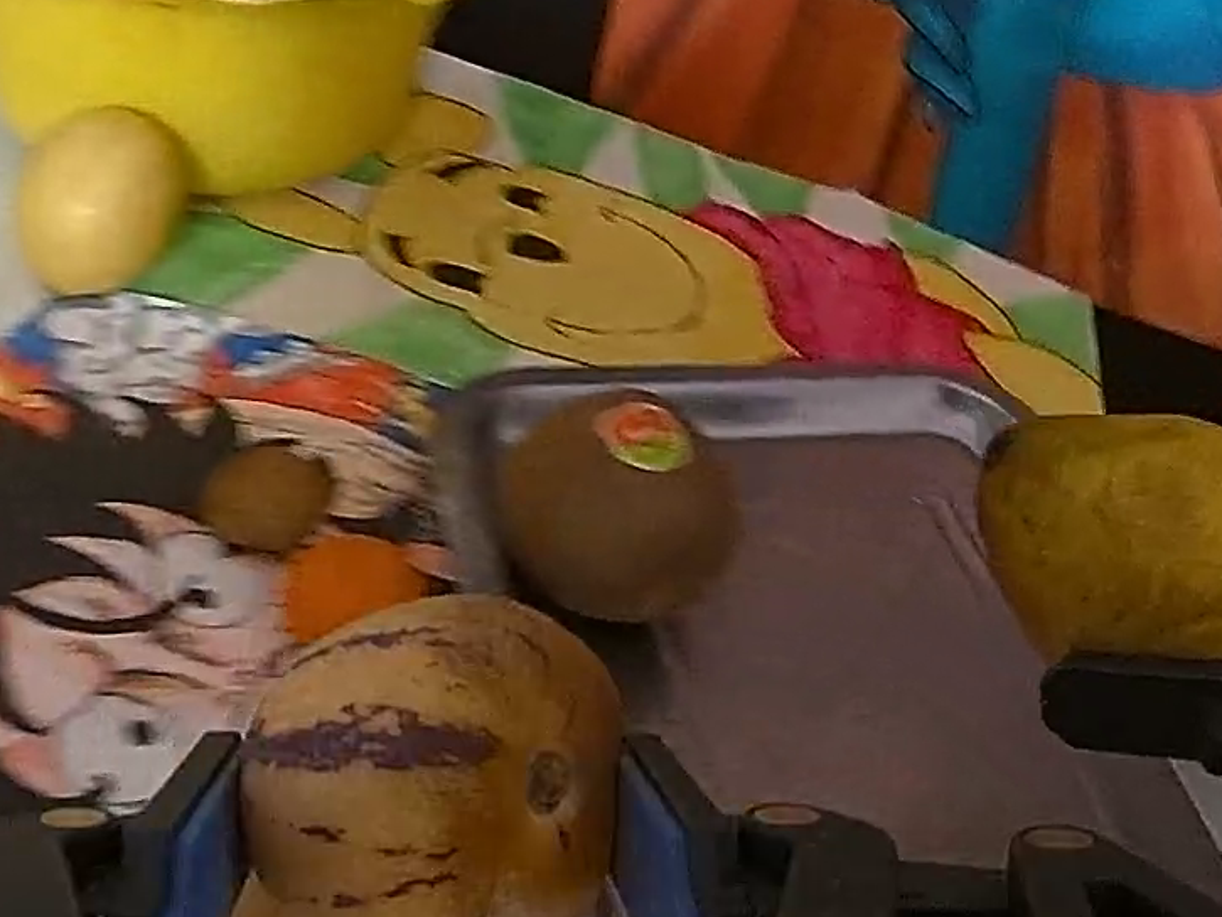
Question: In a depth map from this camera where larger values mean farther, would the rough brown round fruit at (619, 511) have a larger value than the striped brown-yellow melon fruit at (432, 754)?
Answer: yes

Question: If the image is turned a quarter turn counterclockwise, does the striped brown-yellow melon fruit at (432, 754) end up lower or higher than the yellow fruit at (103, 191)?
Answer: higher

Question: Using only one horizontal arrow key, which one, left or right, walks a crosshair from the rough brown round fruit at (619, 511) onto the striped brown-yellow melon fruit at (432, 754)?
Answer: left

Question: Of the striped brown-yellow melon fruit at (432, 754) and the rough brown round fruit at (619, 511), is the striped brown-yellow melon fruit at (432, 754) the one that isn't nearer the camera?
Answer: no

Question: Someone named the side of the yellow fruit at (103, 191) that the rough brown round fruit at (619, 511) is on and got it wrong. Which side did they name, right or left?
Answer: left

